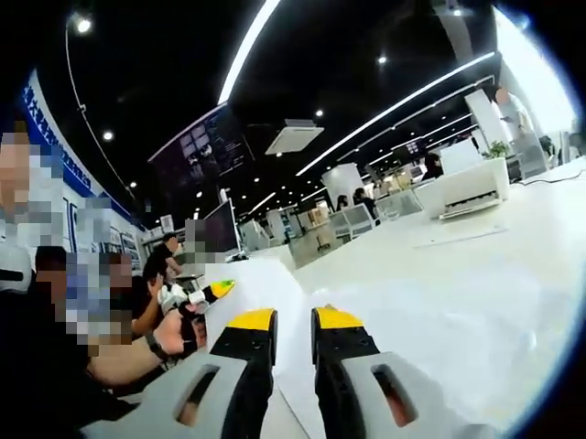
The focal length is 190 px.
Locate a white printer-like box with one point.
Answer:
(462, 187)

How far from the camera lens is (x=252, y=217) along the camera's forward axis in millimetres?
5279

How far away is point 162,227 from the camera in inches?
159.60

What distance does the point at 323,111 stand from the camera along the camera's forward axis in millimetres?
3152

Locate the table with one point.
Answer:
(459, 273)

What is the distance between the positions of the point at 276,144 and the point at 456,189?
3.225 meters

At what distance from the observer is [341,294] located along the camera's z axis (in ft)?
1.249

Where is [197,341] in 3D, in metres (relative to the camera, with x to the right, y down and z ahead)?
(-0.199, 0.247, 0.306)

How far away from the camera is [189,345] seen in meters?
0.288

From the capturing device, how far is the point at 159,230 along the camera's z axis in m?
4.027

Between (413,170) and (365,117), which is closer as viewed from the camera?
(413,170)

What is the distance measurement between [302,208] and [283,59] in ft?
12.650

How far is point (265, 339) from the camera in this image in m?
0.075

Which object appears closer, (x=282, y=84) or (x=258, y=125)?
(x=282, y=84)

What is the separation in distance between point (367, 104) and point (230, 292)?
4.137 m

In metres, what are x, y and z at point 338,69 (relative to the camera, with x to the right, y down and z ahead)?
(0.662, -2.265, 2.145)

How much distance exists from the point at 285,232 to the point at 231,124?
4.482 metres

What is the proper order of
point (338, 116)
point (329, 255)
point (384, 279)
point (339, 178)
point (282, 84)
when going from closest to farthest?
point (384, 279) < point (329, 255) < point (282, 84) < point (338, 116) < point (339, 178)

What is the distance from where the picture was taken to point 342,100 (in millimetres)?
2927
